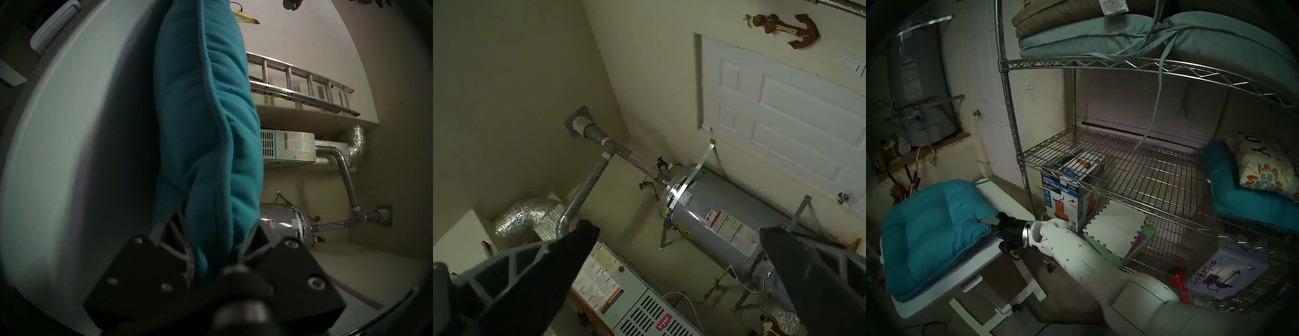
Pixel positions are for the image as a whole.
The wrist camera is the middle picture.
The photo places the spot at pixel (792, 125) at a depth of 1.4 m.
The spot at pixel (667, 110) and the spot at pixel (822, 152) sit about 1.3 m from each other.
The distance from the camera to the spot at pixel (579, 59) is 2.3 m.
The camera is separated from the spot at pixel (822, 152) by 1.4 m.
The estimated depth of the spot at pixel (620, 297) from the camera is 1.6 m.
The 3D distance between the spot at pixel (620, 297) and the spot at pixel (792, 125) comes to 1.5 m.
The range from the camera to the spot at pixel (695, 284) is 2.2 m.
